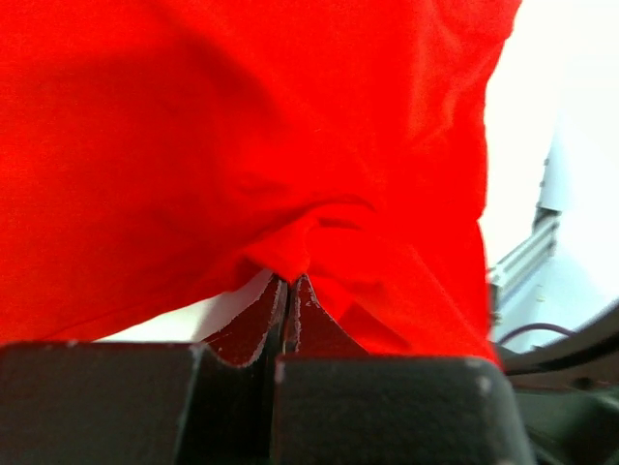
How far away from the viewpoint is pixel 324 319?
9.6 centimetres

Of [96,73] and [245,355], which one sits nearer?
[245,355]

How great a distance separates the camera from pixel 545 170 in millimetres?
503

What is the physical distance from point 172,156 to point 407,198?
0.514 feet

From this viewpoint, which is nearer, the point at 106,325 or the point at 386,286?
the point at 106,325

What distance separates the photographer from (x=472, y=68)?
0.261 meters

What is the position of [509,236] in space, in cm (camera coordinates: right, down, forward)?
(22.8, 0.2, 42.6)

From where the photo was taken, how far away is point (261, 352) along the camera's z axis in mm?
72

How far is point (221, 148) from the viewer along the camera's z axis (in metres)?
0.163

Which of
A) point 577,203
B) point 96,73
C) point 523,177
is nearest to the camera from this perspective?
point 96,73

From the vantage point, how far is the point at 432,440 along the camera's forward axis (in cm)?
2.9

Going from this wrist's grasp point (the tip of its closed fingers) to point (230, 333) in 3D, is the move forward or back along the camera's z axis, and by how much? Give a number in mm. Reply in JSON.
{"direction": "back", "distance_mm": 63}

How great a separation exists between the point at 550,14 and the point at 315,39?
290mm

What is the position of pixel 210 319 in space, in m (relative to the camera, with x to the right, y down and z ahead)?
(-0.048, 0.041, 0.186)

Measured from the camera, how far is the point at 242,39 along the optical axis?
15.4 cm

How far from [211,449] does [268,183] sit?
0.485 ft

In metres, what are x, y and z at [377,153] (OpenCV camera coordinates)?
(0.042, -0.049, 0.229)

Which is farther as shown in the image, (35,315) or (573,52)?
(573,52)

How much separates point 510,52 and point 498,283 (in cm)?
24.4

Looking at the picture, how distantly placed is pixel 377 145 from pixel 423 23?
73 mm

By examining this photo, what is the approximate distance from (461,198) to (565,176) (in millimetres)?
317

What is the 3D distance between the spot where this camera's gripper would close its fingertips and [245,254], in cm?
4.1

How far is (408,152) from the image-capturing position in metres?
0.241

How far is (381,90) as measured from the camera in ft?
0.707

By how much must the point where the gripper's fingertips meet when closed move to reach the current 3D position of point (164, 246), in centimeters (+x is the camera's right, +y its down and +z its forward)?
(-5.5, -1.3, 1.1)

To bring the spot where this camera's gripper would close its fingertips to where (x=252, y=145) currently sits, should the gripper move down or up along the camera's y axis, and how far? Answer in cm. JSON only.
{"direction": "up", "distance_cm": 5.8}

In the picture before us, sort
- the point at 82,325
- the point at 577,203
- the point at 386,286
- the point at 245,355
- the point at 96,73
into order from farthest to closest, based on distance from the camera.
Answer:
the point at 577,203
the point at 386,286
the point at 82,325
the point at 96,73
the point at 245,355
